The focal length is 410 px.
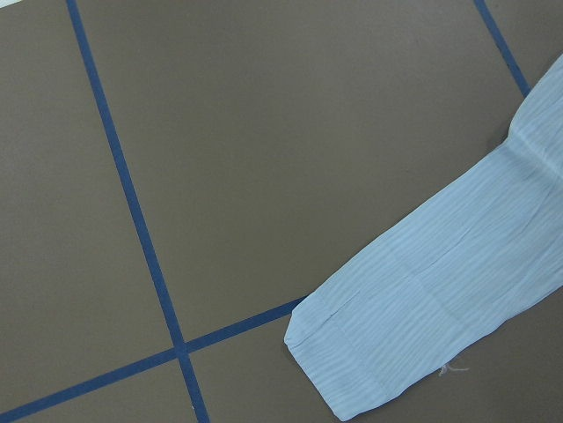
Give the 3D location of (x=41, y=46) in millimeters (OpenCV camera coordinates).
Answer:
(-249, -174, 423)

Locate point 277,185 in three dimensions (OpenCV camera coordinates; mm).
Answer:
(-4, -27, 393)

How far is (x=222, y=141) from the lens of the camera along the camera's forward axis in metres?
0.40

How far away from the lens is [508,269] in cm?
37.4

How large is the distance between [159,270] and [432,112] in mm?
304

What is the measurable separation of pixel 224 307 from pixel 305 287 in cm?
7.6

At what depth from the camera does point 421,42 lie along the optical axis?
16.43 inches

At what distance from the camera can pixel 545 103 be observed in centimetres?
40.3

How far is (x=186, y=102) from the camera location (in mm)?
409

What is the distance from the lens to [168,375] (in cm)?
36.1

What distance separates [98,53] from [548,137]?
18.02 inches

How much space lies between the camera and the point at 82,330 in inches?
14.59

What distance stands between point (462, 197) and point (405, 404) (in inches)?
7.66

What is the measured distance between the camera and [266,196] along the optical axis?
39.1 centimetres

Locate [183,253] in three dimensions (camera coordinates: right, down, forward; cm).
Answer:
(-9.2, 3.7, 38.2)

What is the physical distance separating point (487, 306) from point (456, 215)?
8.6cm

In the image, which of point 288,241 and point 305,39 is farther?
point 305,39

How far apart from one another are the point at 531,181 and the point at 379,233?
0.507 ft

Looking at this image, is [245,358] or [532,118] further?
[532,118]

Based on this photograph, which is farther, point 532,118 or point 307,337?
point 532,118

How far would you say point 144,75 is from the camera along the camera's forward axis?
415 mm
